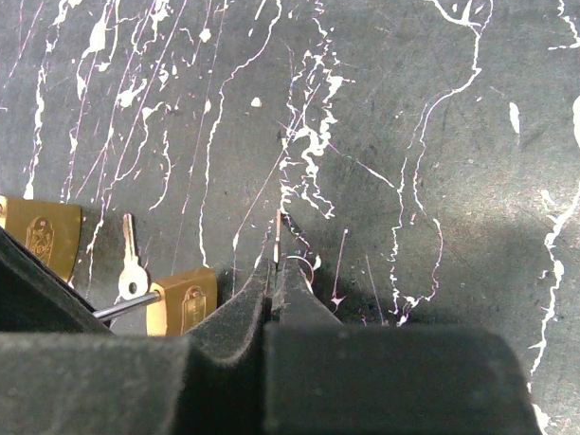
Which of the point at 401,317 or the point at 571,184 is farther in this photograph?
the point at 401,317

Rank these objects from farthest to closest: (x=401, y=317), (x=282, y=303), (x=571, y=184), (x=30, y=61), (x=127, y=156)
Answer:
(x=30, y=61)
(x=127, y=156)
(x=401, y=317)
(x=571, y=184)
(x=282, y=303)

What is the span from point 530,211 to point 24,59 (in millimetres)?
304

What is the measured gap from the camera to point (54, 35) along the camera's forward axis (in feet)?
0.839

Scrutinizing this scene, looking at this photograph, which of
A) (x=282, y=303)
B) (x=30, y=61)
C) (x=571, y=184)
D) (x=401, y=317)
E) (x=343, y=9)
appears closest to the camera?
(x=282, y=303)

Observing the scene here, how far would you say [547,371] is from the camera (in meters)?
0.122

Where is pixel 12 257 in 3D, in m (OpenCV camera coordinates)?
(-0.063, 0.009, 0.095)

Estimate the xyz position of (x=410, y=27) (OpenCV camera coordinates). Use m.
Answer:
(0.045, -0.070, 0.151)

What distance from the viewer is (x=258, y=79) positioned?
18.1cm

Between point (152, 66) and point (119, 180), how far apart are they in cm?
6.1

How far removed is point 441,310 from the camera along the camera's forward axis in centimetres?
13.8

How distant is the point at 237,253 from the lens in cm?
17.8

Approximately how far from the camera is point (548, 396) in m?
0.121

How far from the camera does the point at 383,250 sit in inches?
5.85

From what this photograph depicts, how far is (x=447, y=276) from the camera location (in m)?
0.137

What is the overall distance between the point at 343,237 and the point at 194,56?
0.384 feet

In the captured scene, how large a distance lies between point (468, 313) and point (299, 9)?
0.138 metres

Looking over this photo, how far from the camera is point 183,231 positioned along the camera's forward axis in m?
0.193

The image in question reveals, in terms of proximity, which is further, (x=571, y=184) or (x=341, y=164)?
(x=341, y=164)

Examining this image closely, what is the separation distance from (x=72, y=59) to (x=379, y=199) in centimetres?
20.7

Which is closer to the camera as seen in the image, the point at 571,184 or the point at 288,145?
the point at 571,184

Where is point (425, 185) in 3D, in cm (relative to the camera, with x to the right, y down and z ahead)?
(4.8, -1.1, 14.4)

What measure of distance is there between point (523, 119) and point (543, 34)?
0.028 m
